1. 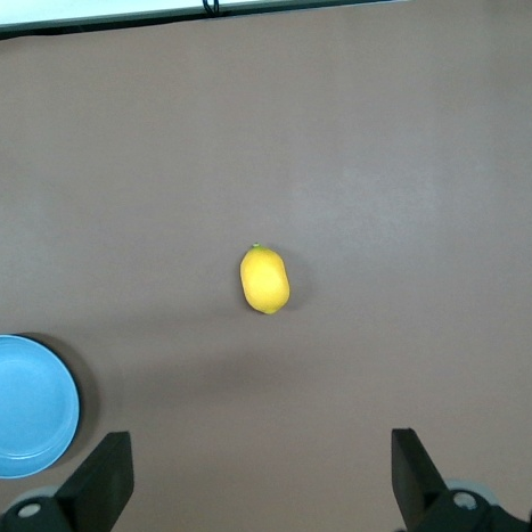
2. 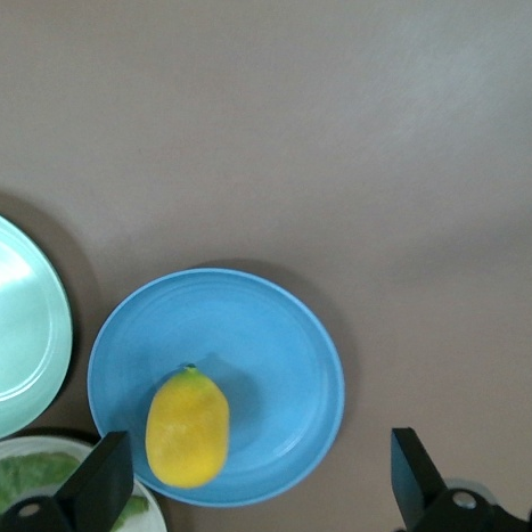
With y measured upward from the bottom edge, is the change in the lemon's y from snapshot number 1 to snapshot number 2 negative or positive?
negative
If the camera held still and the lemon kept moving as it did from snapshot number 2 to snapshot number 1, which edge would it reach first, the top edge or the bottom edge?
the top edge
